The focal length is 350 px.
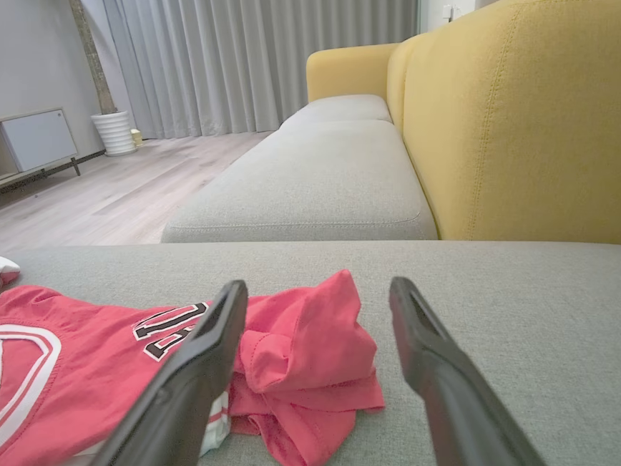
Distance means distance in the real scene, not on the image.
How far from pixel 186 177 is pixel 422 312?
250.9 centimetres

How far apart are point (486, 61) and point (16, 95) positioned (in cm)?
335.6

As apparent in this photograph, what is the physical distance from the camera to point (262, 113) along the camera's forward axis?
3.865m

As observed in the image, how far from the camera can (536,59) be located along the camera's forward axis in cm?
46.5

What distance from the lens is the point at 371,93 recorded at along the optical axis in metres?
2.736

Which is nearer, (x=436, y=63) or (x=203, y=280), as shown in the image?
(x=203, y=280)

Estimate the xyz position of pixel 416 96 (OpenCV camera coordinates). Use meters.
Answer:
(0.331, -0.425, 1.138)

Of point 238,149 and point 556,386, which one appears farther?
point 238,149

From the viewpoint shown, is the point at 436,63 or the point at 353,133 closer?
the point at 436,63

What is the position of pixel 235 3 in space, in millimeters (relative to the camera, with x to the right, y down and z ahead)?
(-708, -2172, 3484)

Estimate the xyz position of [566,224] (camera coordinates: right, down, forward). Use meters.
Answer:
(0.391, -0.013, 0.532)

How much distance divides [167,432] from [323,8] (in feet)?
12.966

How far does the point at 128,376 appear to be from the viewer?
0.250 meters

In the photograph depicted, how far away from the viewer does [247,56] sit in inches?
143.88

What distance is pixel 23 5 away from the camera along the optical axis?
2.734 metres

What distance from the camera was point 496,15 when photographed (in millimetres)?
526

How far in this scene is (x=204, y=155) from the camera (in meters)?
3.037

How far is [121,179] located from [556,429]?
2.809m

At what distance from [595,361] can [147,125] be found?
458.1cm

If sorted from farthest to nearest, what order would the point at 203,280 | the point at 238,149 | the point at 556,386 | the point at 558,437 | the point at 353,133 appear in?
the point at 238,149 → the point at 353,133 → the point at 203,280 → the point at 556,386 → the point at 558,437

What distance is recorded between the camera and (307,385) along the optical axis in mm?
201

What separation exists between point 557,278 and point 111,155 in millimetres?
3807

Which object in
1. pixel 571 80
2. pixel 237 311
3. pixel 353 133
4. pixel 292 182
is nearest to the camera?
pixel 237 311
